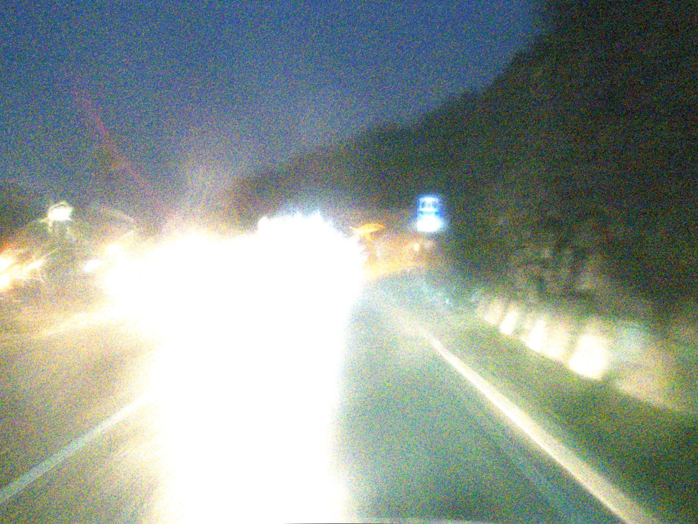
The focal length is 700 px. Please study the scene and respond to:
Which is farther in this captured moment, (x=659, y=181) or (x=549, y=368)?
(x=549, y=368)

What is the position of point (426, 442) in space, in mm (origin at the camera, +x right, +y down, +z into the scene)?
(663, 1474, 6042)

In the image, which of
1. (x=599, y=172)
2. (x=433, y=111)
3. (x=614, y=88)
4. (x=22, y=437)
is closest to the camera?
(x=22, y=437)

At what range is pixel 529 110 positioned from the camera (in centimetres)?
2051

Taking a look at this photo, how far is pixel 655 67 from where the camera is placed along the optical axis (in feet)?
36.3

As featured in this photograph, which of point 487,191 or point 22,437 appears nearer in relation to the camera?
point 22,437

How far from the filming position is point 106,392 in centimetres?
800

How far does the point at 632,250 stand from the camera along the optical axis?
8.66m

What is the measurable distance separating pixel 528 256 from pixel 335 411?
302 inches

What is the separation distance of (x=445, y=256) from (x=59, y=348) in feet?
54.3

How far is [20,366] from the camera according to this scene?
383 inches

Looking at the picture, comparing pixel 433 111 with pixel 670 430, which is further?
pixel 433 111

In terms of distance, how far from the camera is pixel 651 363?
23.7 ft

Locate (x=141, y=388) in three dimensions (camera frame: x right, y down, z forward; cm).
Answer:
(-237, 138, 802)

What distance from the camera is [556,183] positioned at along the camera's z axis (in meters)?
13.2

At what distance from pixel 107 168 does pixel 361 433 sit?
678 inches

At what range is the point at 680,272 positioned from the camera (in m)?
7.18

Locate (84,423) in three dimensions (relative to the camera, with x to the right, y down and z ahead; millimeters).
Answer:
(-2433, 1414, 6454)

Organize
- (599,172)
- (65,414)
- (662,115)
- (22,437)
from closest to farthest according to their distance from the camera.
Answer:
(22,437) < (65,414) < (662,115) < (599,172)

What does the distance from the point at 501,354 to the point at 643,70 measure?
5.32 metres

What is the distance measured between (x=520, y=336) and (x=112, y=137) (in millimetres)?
14481

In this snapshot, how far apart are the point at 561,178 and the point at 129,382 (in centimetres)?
855

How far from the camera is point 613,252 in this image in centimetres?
941
